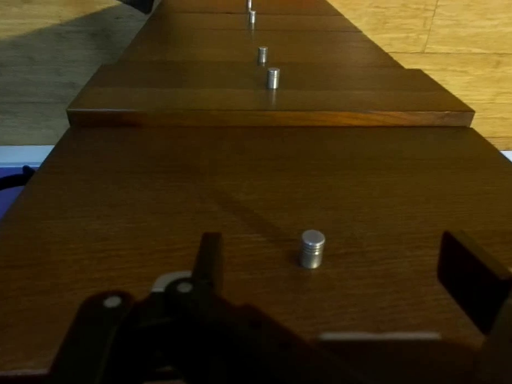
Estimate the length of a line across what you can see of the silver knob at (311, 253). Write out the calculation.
True span ~ 2.0 cm
Edge pixels: (310, 268), (314, 230)
Span in the image = sqrt((314 - 310)**2 + (268 - 230)**2) = 38 px
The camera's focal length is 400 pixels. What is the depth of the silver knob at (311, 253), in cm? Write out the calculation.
Distance from the camera = focal length * true span / span in the image = 400 * 2.0 / 38 = 21.1 cm
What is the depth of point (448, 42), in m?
1.080
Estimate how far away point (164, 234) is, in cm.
22.6
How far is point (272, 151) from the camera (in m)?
0.313
